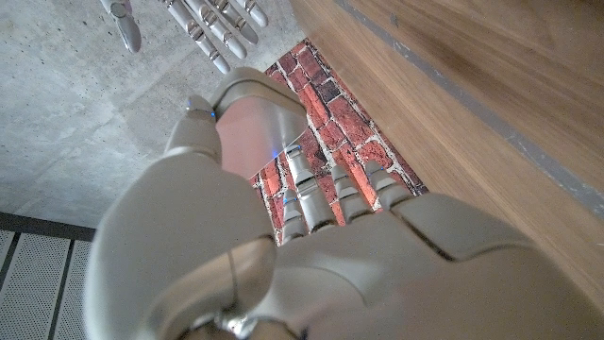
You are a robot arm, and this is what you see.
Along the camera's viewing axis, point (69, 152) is 33 in out.
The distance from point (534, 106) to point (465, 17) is 3 in.
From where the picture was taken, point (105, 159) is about 37 in away.
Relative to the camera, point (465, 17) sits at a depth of 7 in.
